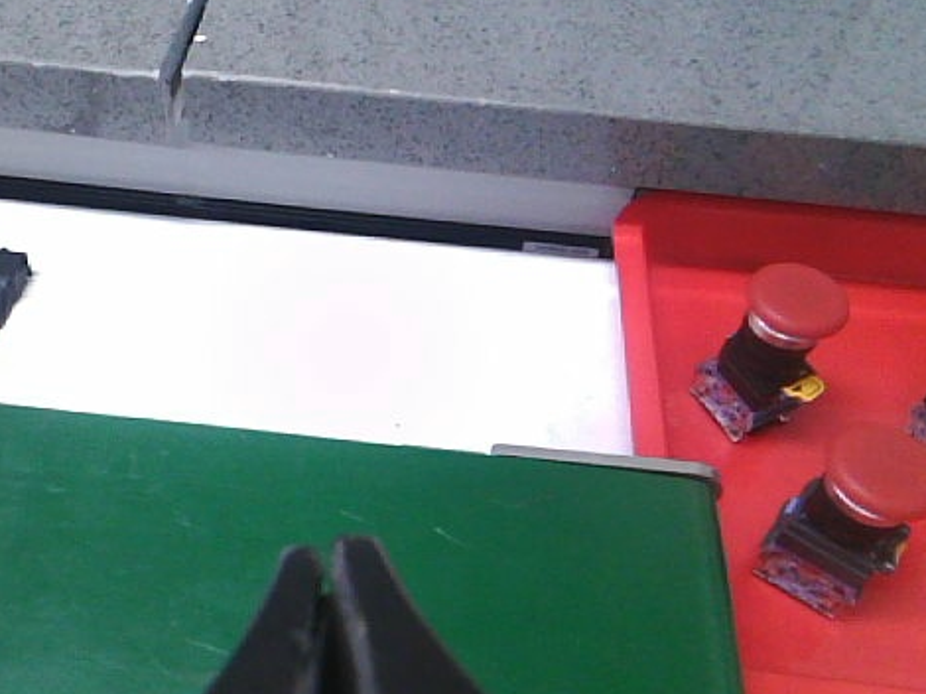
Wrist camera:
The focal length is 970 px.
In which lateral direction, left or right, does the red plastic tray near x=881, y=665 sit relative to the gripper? Right.
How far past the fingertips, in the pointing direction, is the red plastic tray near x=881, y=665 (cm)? 20.2 centimetres.
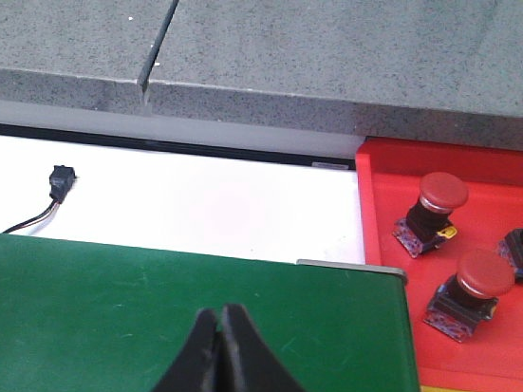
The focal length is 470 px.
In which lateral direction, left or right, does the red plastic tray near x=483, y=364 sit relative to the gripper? Right.
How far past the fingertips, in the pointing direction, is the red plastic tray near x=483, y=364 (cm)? 20.3 centimetres.
